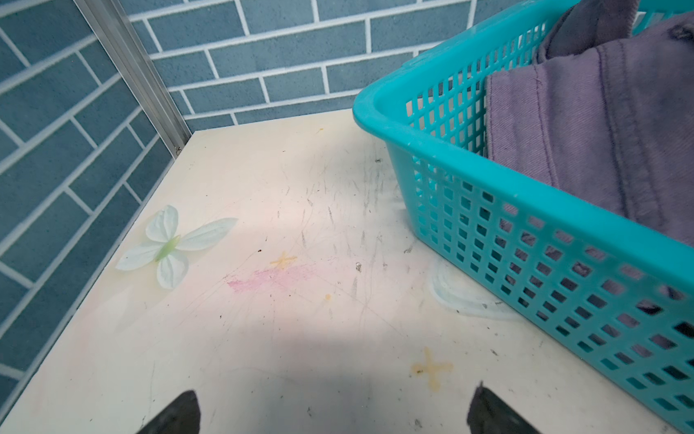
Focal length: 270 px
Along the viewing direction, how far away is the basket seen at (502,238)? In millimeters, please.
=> around 148mm
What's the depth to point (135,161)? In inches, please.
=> around 14.7in
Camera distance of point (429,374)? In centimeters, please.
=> around 16.0cm
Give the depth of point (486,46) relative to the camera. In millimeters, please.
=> around 224mm
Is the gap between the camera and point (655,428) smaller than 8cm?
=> no
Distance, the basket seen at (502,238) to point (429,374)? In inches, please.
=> around 3.3in
